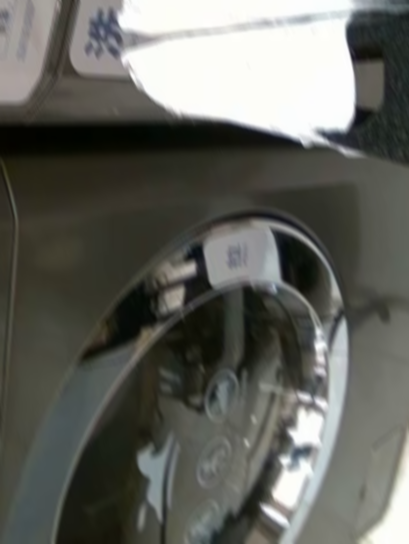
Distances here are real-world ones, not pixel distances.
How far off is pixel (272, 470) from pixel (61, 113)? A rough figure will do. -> 585 mm
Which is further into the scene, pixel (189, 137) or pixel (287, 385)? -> Pixel (287, 385)
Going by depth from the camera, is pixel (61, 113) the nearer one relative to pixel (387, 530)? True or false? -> True
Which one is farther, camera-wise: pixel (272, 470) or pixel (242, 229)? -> Pixel (272, 470)
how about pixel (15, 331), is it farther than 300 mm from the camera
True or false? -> True
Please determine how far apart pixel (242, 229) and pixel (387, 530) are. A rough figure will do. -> 812 mm
